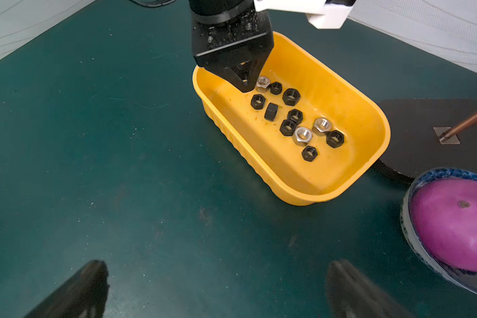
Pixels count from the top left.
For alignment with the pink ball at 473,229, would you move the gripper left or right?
right
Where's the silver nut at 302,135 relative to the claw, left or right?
right
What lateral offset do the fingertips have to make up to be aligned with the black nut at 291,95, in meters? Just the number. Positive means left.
-0.13
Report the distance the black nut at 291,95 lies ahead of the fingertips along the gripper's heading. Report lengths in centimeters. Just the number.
31
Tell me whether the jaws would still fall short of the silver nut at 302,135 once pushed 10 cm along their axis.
yes
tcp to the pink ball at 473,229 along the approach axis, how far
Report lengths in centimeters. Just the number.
10
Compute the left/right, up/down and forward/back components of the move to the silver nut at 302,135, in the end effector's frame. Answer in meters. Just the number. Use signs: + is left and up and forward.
[-0.14, -0.05, 0.25]
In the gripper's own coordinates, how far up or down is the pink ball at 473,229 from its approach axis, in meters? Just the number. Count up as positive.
-0.07
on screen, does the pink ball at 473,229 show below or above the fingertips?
above
